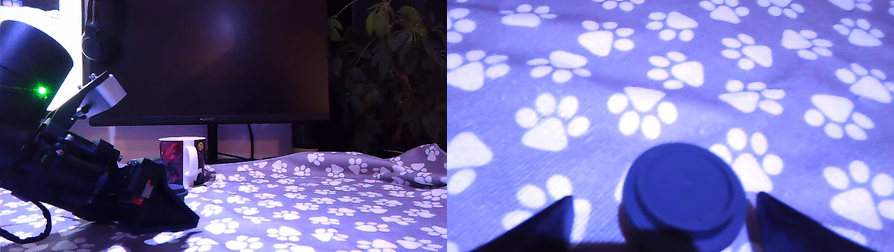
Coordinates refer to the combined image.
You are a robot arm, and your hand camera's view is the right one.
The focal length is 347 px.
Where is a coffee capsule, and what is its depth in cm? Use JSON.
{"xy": [683, 197], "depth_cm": 9.7}
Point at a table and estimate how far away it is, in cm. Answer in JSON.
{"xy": [631, 54], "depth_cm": 19.6}
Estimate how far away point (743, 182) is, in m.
0.15
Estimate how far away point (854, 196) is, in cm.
14.9
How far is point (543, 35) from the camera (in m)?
0.20
